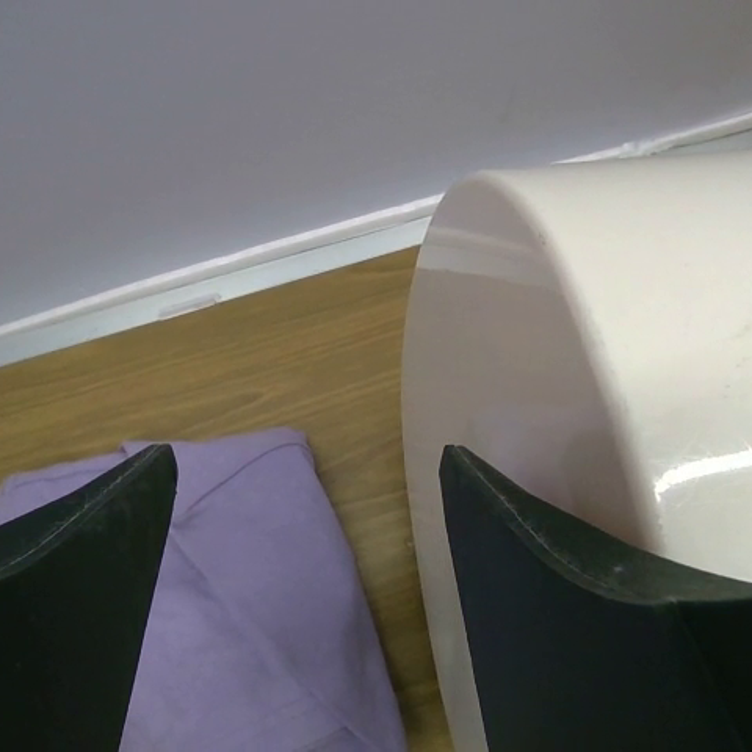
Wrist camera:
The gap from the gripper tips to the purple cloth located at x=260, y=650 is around 19 cm.
